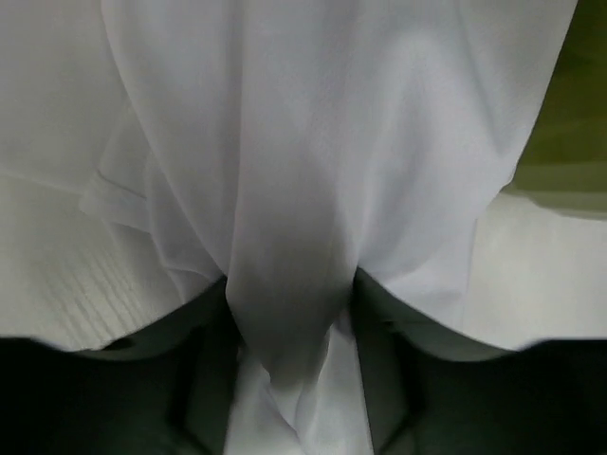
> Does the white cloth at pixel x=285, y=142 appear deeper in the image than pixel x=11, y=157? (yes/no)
no
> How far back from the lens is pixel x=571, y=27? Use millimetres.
Depth: 116 millimetres.
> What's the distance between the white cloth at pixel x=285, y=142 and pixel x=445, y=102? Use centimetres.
That's roughly 4.8 centimetres.
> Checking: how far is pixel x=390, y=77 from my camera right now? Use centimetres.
10.0 centimetres from the camera.
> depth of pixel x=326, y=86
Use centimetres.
9.7 centimetres, roughly.
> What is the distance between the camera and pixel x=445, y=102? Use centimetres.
It's roughly 10.6 centimetres from the lens.
